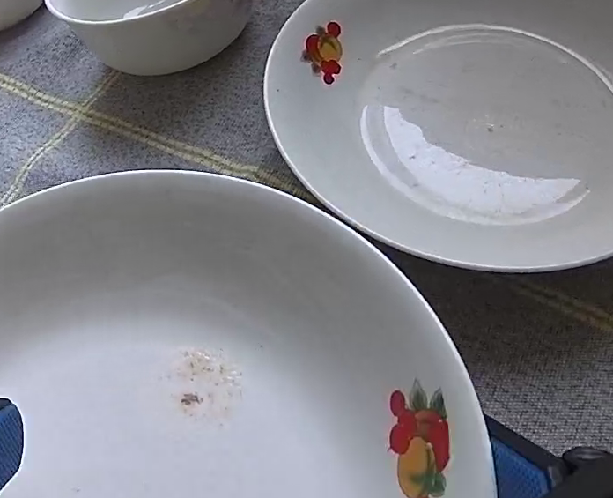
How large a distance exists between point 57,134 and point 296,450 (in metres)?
0.22

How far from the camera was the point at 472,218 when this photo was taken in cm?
23.5

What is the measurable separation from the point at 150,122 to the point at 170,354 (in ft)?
0.55

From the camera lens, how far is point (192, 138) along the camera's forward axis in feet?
0.93

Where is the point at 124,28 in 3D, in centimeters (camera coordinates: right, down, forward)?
(-7.6, -9.5, 26.1)

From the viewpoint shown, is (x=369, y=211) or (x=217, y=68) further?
(x=217, y=68)

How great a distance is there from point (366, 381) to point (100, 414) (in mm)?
67

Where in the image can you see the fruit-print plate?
[171,359]

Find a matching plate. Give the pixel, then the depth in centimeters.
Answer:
(488,112), 26.2 centimeters

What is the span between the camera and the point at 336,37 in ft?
0.92

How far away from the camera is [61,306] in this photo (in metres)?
0.16

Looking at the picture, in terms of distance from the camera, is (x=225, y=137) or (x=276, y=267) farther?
(x=225, y=137)

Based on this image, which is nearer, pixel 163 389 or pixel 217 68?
pixel 163 389

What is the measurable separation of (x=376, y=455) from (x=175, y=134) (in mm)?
196

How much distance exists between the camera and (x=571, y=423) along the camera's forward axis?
0.635 feet

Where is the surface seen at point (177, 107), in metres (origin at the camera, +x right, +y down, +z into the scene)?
(-0.060, -0.067, 0.298)

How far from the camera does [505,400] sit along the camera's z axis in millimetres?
202

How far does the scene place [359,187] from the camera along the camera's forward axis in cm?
23.6

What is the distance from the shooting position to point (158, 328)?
161mm

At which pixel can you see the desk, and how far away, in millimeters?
(611, 306), 213 millimeters
